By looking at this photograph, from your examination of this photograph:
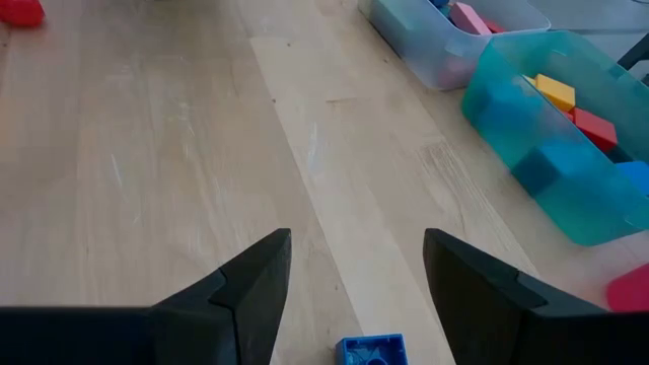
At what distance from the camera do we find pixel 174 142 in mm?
235

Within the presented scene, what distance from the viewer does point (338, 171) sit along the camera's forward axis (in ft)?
0.817

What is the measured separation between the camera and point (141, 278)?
0.591ft

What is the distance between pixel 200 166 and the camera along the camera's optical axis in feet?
0.747

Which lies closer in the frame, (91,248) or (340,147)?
(91,248)

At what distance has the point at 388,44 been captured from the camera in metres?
0.363

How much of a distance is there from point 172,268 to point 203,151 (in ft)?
0.284

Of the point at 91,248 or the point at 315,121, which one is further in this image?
the point at 315,121

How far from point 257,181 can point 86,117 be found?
13.1 centimetres

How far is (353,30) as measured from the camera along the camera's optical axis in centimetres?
36.6

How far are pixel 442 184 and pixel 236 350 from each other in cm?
23.2

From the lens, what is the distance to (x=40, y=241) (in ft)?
0.592

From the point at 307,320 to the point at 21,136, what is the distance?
0.221 meters

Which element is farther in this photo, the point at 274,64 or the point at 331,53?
the point at 331,53

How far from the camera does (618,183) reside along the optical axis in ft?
0.696

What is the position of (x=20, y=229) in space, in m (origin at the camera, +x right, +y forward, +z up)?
(-0.171, 0.182, -0.025)

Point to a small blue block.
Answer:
(370, 351)

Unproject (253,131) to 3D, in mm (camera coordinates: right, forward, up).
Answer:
(-57, 256, 41)
